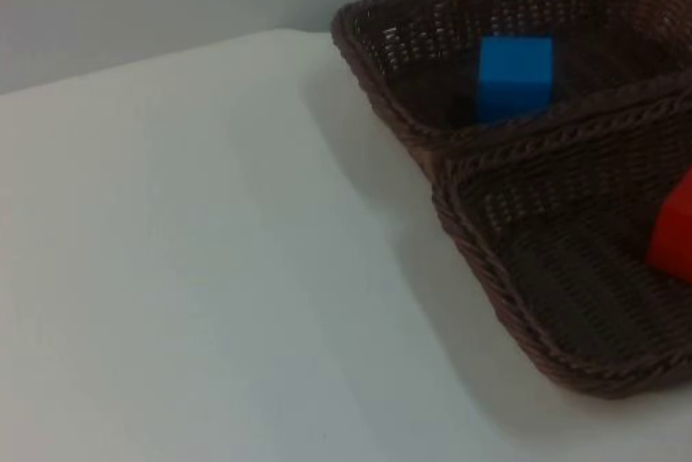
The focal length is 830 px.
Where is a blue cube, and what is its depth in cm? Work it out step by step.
Position in the image: (514, 78)
Opposite edges: (477, 79), (553, 79)
Span in pixels = 553 − 477 = 76 px
Real span ≈ 5.1 cm
Depth = focal length × real span / span in pixels = 830 × 5.1 / 76 = 55.7 cm
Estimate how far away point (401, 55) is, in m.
0.658
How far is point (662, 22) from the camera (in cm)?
66.9
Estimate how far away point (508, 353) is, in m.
0.503
